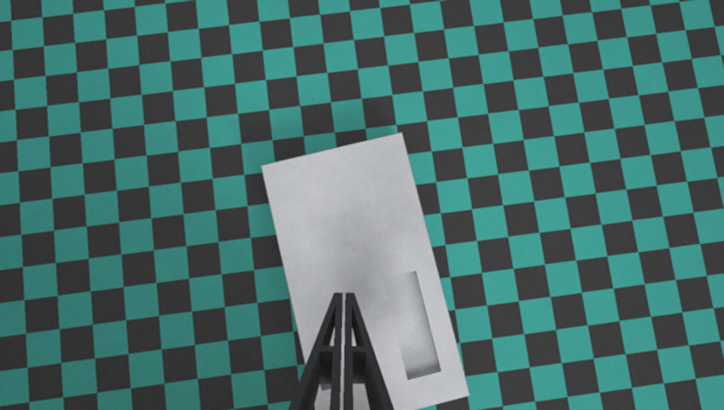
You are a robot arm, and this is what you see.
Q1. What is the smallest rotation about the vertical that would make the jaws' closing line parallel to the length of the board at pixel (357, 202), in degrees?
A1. about 75 deg

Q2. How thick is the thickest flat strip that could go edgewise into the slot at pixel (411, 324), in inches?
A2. about 0.8 inches

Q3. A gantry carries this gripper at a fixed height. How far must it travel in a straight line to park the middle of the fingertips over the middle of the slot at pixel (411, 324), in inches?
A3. about 1.8 inches

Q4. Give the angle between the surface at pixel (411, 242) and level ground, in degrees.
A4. about 0 deg

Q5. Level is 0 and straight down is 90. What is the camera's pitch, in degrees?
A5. about 85 deg

